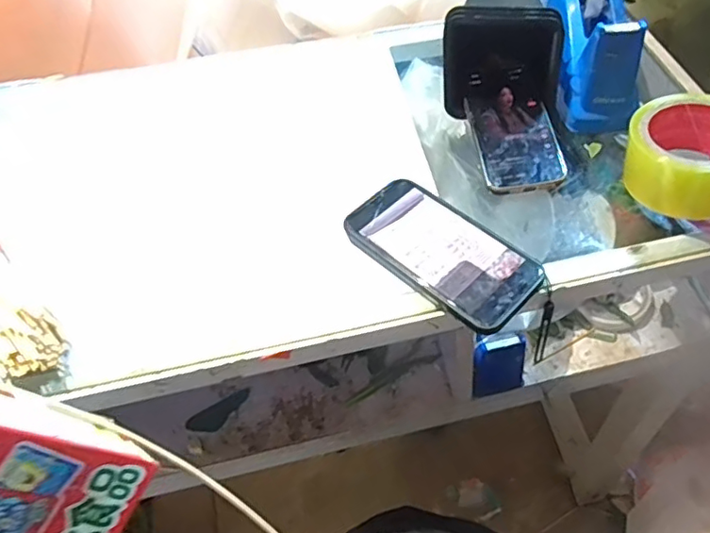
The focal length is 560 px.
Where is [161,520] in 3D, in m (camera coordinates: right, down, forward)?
(-0.334, 0.455, 1.094)

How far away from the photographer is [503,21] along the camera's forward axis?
1.527 ft

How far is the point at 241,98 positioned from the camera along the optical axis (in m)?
0.67

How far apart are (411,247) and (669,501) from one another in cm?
74.5

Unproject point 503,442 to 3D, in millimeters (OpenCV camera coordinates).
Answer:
(297, 347, 1073)

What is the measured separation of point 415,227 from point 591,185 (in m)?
0.22

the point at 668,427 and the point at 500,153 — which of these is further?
the point at 668,427

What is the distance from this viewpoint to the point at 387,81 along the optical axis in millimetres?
608

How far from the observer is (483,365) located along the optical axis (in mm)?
494

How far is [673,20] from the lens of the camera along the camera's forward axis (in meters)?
0.66

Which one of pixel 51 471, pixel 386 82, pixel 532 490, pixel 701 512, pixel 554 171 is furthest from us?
pixel 532 490

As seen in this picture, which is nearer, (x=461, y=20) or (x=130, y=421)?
(x=461, y=20)

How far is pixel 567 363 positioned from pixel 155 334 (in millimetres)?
376

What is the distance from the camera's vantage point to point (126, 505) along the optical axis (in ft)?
0.69

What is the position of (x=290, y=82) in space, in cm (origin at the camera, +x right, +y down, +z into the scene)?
(-6.9, -21.4, 66.9)

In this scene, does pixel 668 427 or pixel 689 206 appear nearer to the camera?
pixel 689 206

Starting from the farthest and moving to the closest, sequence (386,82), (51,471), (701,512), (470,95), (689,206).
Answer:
(701,512), (386,82), (470,95), (689,206), (51,471)

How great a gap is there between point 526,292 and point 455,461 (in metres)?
0.78

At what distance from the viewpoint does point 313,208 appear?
21.24 inches

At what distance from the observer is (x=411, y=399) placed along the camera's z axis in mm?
551

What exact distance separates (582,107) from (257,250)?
32.5cm

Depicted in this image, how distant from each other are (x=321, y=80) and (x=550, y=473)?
2.722 feet

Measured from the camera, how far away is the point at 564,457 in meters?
1.03
